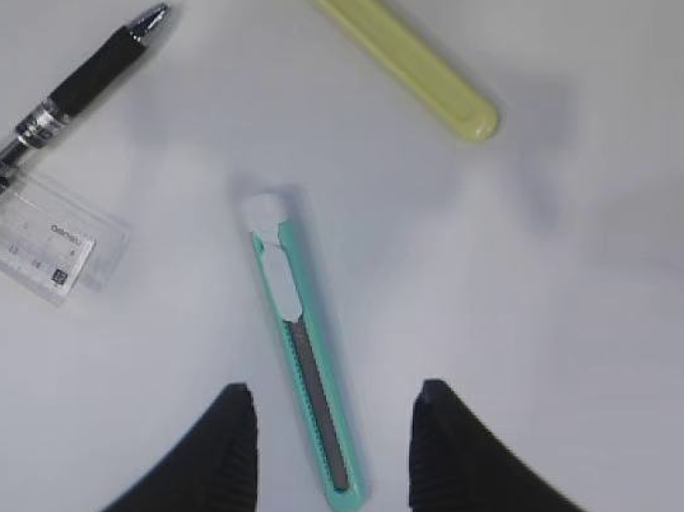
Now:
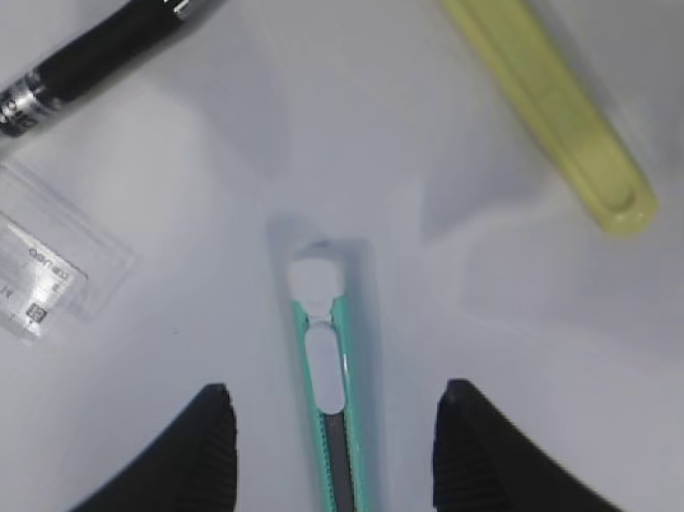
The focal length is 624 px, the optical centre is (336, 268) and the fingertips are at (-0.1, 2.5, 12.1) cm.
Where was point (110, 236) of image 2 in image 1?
[112, 217]
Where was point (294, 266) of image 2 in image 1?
[247, 205]
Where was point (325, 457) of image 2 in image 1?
[295, 364]
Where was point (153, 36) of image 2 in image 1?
[128, 61]
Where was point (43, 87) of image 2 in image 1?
[56, 107]
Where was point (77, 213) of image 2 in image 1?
[86, 204]
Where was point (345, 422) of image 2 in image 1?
[306, 327]
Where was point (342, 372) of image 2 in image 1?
[294, 283]
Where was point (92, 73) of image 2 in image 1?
[88, 89]
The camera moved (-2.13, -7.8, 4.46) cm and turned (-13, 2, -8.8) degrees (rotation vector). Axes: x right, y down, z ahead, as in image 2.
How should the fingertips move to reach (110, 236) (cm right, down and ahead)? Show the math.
In image 1: (112, 217)
Lens distortion: small
Corrected for the turn = (112, 217) rotated by (13, -2, 8.8) degrees = (97, 29)
Parallax in y = 29 - 236 = -207 px
Pixels from centre = 29 - 268 = -239 px
Depth = (focal length · move down - pixels from centre · move ahead) / parallax = (624 · (-7.8) - (-239) · 4.46) / (-207) = (-4867.2 - (-1065.94)) / (-207) = -3801.26 / (-207) = 18.4 cm
Right of the camera = (x - centre x) · depth / focal length = (110 - 336) · 18.4 / 624 = -6.7 cm
Down from the camera = (y - centre y) · depth / focal length = (236 - 268) · 18.4 / 624 = -0.9 cm
From the fingertips = (right, down, depth) - fingertips = (-6.7, -0.9, 18.4) - (-0.1, 2.5, 12.1) = (-6.6, -3.4, 6.3) cm
Between the fingers? no
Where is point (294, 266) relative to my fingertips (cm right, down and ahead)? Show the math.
In image 1: (247, 205)
Lens distortion: small
Corrected for the turn = (247, 205) rotated by (13, -2, 8.8) degrees = (242, 40)
Parallax in y = 40 - 266 = -226 px
Pixels from centre = 40 - 268 = -228 px
Depth = (focal length · move down - pixels from centre · move ahead) / parallax = (624 · (-7.8) - (-228) · 4.46) / (-226) = (-4867.2 - (-1016.88)) / (-226) = -3850.32 / (-226) = 17.0 cm
Right of the camera = (x - centre x) · depth / focal length = (294 - 336) · 17.0 / 624 = -1.1 cm
Down from the camera = (y - centre y) · depth / focal length = (266 - 268) · 17.0 / 624 = -0.1 cm
From the fingertips = (right, down, depth) - fingertips = (-1.1, -0.1, 17.0) - (-0.1, 2.5, 12.1) = (-1.0, -2.6, 4.9) cm
Between the fingers? no
